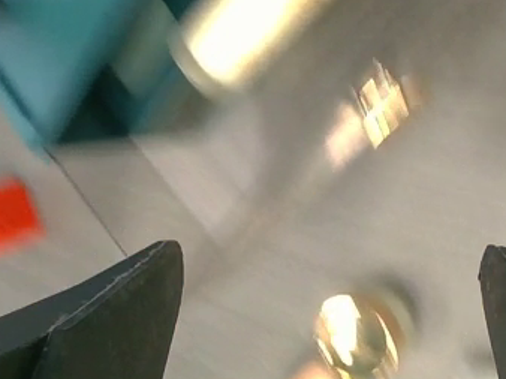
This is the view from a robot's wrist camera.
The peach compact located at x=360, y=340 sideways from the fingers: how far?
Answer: 1.6 cm to the right
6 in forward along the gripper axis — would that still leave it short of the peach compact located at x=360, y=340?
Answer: no
